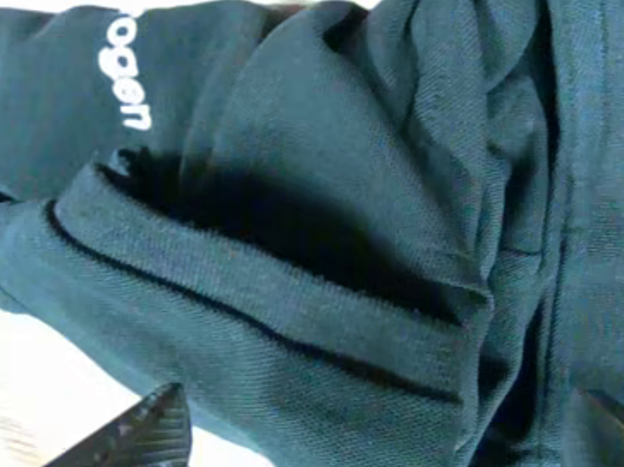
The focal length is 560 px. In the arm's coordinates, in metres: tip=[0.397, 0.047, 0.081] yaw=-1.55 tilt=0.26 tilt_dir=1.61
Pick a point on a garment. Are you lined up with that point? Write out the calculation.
Garment: at (397, 217)
Spot straight below the gripper: (418, 332)
Offset right in the image ≈ -0.009 m
Offset up in the image ≈ 0.017 m
Image right, in the arm's axes = (cos(yaw), sin(yaw)) = (cos(-1.55), sin(-1.55)) = (0.021, -1.000)
Image up, in the arm's axes = (-sin(yaw), cos(yaw)) = (1.000, 0.021)
Move = offset right × image right + offset up × image up = -0.009 × (0.021, -1.000) + 0.017 × (1.000, 0.021) = (0.017, 0.009) m
New position = tip + move = (0.397, 0.047) + (0.017, 0.009) = (0.414, 0.056) m
Distance to move = √(0.017² + 0.009²) = 0.019 m
Lined up (within 0.02 m)? 0.019 < 0.02, so yes
